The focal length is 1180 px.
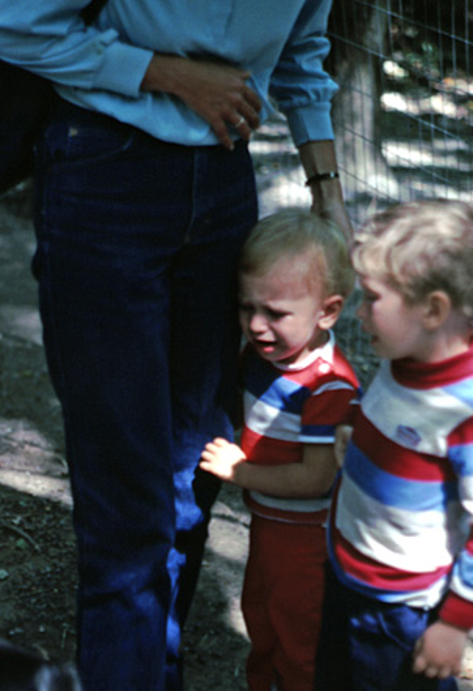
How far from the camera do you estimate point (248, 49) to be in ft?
7.97

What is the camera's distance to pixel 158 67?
7.51 feet

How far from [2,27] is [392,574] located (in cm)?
127

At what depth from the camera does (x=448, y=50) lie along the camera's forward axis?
10.5 m

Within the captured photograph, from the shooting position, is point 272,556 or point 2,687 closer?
point 2,687

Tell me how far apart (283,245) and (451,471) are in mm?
621

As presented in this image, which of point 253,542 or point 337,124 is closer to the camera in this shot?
point 253,542

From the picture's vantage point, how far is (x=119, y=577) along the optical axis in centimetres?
250

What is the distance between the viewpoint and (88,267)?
7.66 ft

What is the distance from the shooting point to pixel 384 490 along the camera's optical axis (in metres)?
2.18

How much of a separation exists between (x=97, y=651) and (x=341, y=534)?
0.63 m

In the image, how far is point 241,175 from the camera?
253 centimetres

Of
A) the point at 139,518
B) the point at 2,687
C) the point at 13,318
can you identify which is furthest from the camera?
the point at 13,318

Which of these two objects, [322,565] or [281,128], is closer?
[322,565]

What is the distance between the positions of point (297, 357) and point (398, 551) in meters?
0.56

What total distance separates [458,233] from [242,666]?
1.71 m

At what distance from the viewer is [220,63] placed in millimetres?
2404

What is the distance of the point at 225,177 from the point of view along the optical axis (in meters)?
2.46

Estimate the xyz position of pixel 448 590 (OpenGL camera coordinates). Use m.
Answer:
(0.39, -0.45, -2.17)

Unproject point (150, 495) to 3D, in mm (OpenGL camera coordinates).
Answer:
(-180, -314, -2466)

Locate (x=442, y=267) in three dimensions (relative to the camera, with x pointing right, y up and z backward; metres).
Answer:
(0.37, 0.14, -2.12)

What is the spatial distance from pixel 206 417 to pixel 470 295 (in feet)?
2.47

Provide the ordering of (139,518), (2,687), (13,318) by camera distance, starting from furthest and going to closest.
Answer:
(13,318), (139,518), (2,687)
